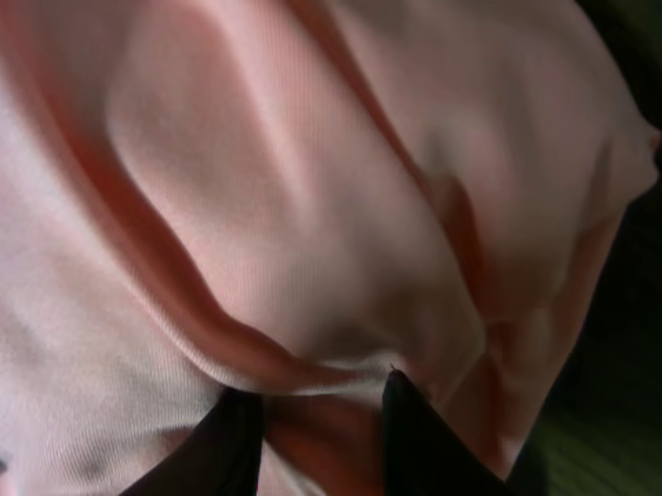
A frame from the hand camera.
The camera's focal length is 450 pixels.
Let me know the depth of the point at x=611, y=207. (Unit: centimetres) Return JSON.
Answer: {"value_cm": 8.1}
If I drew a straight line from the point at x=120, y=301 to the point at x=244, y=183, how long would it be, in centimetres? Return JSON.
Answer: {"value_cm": 3.6}
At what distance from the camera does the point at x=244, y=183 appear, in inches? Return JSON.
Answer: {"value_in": 3.5}
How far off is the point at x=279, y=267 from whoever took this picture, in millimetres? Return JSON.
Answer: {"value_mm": 89}
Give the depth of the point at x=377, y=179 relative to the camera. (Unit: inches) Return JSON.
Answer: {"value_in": 3.4}
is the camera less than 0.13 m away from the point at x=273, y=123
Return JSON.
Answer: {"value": true}
